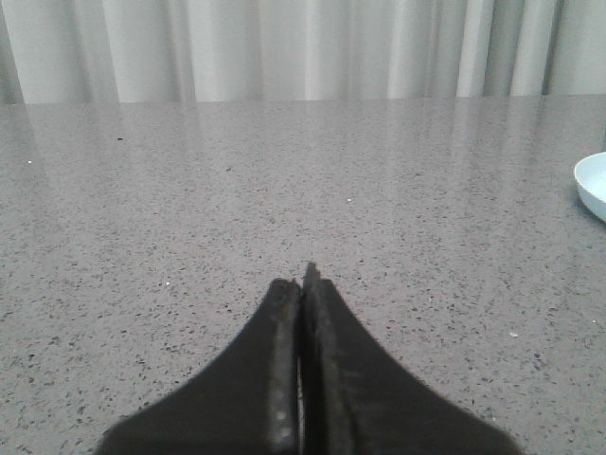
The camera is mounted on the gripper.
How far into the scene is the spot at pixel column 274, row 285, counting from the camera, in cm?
11.6 centimetres

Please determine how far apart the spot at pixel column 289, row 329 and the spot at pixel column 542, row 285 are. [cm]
22.2 centimetres

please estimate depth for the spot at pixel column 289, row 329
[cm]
9.3 centimetres

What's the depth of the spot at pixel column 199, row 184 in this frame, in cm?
42.2 centimetres

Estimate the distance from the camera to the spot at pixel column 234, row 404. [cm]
6.5 centimetres

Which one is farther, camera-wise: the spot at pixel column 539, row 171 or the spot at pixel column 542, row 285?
the spot at pixel column 539, row 171

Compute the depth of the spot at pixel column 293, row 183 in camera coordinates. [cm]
41.8 centimetres

